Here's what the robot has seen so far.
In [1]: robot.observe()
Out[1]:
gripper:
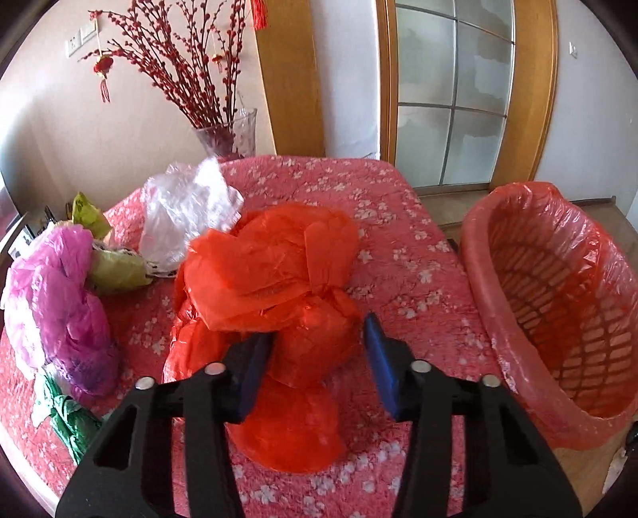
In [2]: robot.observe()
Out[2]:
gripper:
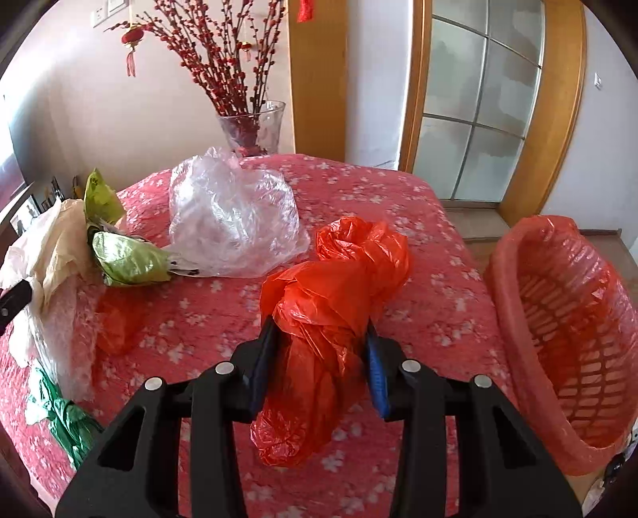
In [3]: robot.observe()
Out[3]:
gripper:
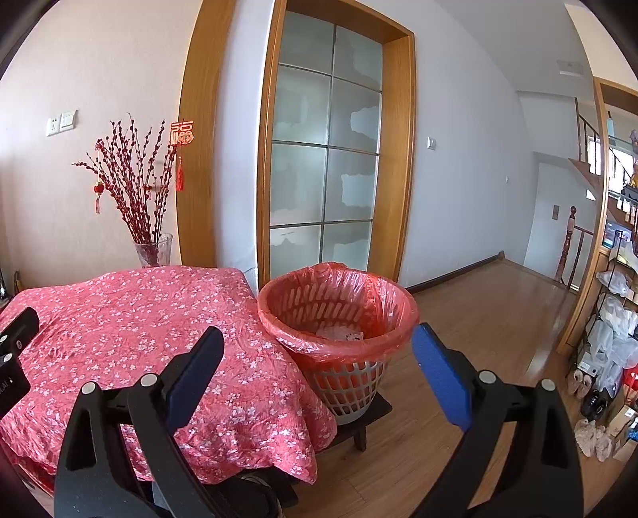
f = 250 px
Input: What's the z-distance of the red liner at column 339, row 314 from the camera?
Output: about 58.2 centimeters
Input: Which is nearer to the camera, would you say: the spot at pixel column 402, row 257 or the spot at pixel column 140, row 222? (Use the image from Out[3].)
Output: the spot at pixel column 140, row 222
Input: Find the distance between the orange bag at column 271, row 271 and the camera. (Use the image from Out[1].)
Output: about 11.4 centimeters
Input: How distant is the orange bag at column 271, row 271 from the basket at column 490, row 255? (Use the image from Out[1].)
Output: about 14.9 centimeters
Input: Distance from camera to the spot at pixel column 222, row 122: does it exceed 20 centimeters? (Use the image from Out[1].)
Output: yep
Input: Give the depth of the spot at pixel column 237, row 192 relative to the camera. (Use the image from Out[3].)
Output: about 101.8 centimeters
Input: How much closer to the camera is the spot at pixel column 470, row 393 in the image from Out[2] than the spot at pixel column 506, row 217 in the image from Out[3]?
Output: 271.3 centimeters
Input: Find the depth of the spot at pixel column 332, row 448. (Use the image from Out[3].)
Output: about 73.3 centimeters
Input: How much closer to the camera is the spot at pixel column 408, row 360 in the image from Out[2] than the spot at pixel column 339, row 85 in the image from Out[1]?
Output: 54.6 centimeters
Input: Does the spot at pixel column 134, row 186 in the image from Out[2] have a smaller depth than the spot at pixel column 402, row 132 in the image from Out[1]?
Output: yep
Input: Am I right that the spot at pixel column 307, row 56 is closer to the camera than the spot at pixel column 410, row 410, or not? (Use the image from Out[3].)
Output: nope
